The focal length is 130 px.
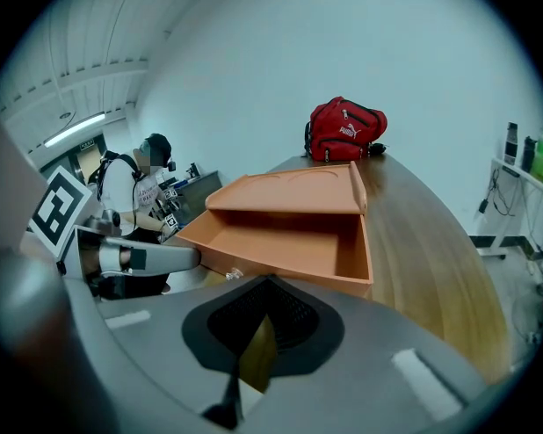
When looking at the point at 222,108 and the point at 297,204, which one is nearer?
the point at 297,204

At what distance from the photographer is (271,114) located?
2.554 feet

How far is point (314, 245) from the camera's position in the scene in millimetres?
165

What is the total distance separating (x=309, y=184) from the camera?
0.187 m

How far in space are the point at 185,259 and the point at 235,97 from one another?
1199 millimetres

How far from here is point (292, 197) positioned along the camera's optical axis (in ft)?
0.546

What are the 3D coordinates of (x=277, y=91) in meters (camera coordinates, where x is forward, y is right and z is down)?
(0.668, 0.041, -0.816)

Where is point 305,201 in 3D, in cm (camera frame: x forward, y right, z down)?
(15.2, 4.0, -1.8)

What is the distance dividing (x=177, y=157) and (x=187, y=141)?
18.16 inches

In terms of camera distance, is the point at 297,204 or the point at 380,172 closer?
the point at 297,204

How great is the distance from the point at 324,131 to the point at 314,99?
1.072 ft

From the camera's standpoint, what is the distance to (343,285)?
0.077 m

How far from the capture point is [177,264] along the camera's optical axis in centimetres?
12.5

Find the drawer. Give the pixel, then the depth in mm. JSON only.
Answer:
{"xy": [276, 242], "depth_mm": 190}

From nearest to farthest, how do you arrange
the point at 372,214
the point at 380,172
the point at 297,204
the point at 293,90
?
the point at 297,204, the point at 372,214, the point at 380,172, the point at 293,90

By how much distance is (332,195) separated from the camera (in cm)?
14.7

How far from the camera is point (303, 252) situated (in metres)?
0.161

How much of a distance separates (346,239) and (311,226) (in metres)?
0.056
